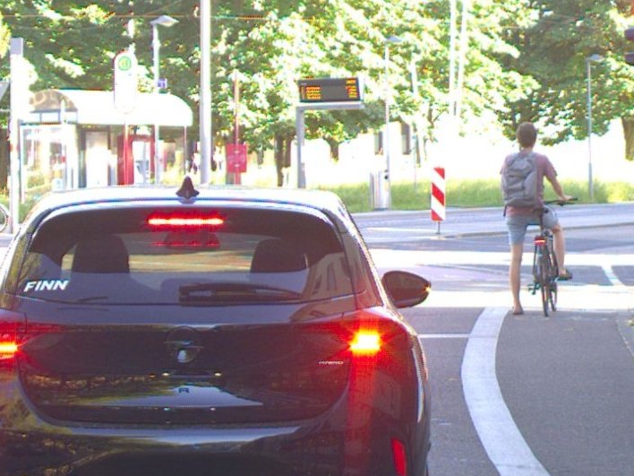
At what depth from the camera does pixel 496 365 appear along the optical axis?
23193 millimetres

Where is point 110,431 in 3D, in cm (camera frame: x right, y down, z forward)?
(-67, 62, 989)

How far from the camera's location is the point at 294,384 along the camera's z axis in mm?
9978

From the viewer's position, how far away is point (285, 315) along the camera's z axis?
396 inches

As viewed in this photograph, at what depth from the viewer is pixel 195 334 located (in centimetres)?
992

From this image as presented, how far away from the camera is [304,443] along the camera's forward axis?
32.5 ft

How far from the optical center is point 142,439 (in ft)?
32.2

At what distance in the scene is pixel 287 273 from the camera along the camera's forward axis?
10171 millimetres

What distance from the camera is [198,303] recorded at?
10.00 metres

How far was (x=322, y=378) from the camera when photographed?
32.4 feet

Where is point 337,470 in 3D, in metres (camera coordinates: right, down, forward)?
(0.07, 0.74, 9.88)

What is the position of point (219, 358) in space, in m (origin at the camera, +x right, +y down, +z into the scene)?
(-0.32, 0.39, 9.98)
